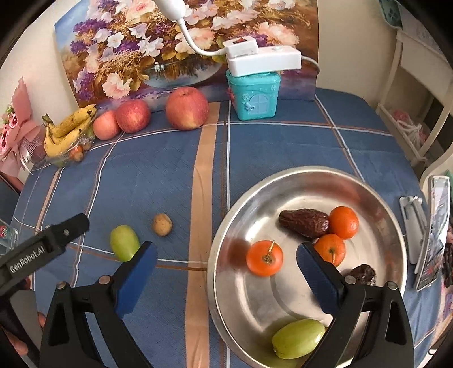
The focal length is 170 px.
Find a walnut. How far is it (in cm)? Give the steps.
Position in the image: (162, 224)
Opposite edges: (154, 217), (170, 233)
Apparent size = sqrt((170 - 154)**2 + (233 - 217)**2) = 23 px
Actual size ~ 2.5 cm
Depth = focal length * actual size / apparent size = 170 * 2.5 / 23 = 18.5 cm
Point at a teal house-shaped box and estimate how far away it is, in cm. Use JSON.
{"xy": [253, 95], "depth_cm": 23.8}
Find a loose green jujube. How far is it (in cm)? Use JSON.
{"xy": [124, 243], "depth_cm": 16.5}
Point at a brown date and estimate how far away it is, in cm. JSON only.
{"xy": [304, 223], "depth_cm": 16.1}
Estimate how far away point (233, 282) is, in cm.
15.4
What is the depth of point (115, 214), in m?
0.218
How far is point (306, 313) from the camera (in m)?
0.135
